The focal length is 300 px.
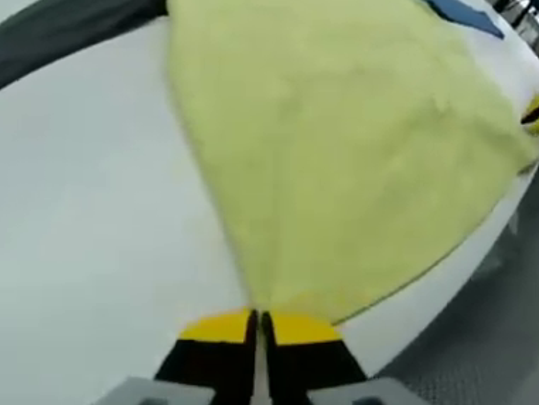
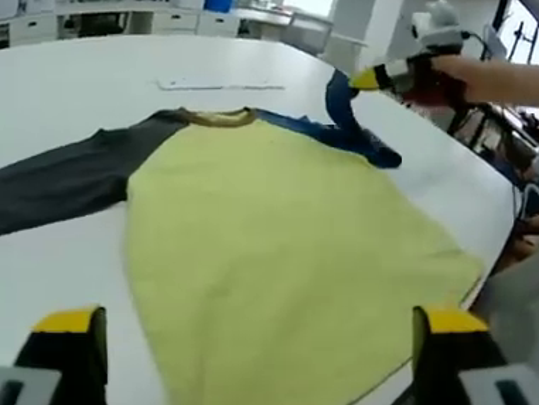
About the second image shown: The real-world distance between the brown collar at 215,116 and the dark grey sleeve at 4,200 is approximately 33 centimetres.
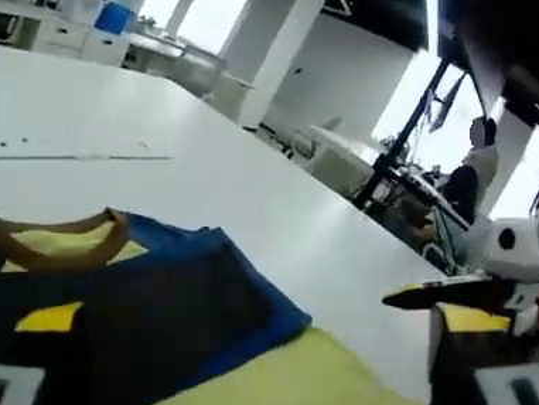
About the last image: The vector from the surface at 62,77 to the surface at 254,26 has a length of 441 centimetres.
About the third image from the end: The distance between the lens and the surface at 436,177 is 19 centimetres.
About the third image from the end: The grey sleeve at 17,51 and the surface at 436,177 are 34 centimetres apart.
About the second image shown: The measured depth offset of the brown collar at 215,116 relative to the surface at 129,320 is 26 centimetres.
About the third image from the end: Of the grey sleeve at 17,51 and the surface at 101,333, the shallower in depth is the surface at 101,333.
